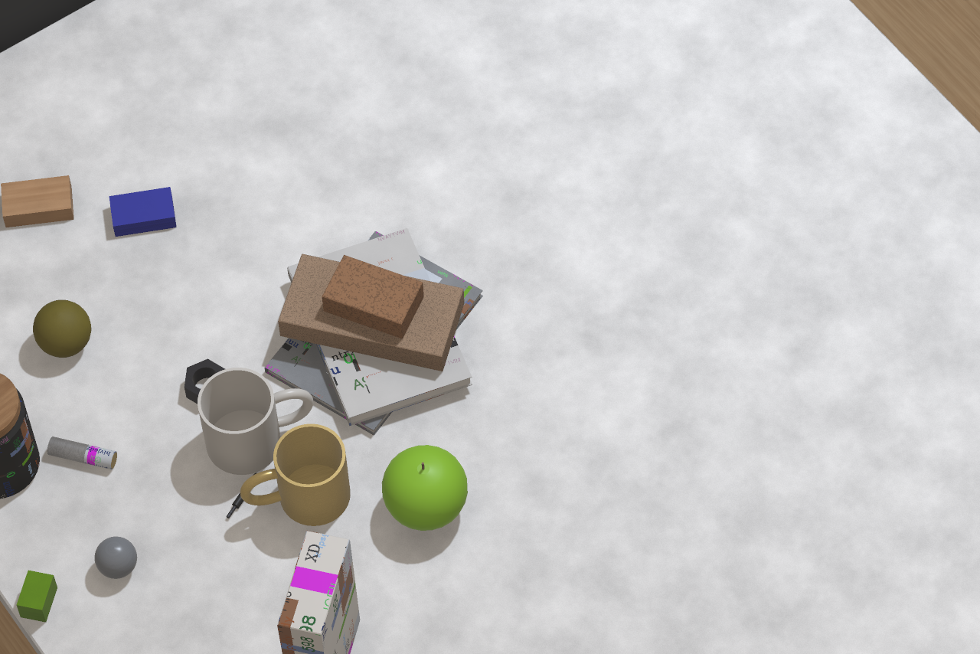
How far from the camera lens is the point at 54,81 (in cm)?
317.5

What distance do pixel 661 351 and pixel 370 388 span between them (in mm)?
290

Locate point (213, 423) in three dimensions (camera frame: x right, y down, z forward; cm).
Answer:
(-26.8, 9.4, 294.8)

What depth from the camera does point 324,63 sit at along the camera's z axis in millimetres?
3180

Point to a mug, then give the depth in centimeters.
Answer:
[306, 476], 292.0 centimeters

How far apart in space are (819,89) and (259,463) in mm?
715

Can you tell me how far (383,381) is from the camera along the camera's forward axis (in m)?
2.948

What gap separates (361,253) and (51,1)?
1.510 feet

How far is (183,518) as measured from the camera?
114.34 inches

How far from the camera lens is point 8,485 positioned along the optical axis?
9.497 ft

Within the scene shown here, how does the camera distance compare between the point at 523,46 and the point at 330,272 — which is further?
the point at 523,46

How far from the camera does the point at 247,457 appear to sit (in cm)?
290.0

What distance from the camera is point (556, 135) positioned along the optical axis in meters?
3.127

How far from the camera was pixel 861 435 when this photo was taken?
2.937 meters

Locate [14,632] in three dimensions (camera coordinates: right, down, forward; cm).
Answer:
(-54.9, 35.3, 352.1)

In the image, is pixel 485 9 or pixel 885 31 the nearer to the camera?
pixel 485 9

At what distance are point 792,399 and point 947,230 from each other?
0.837 ft

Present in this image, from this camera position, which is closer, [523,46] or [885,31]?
[523,46]
